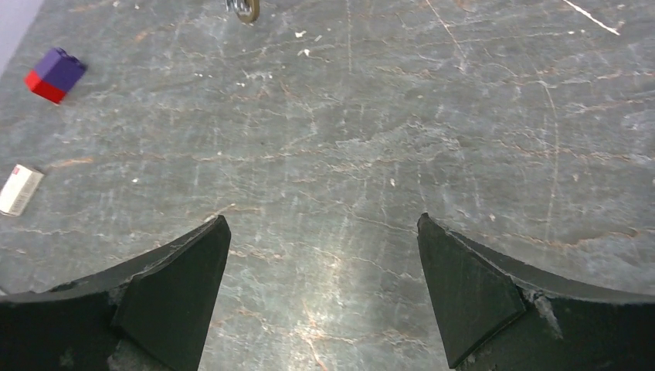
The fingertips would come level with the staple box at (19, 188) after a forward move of 16.1 cm.
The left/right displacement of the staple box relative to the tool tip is 35.7 cm left.
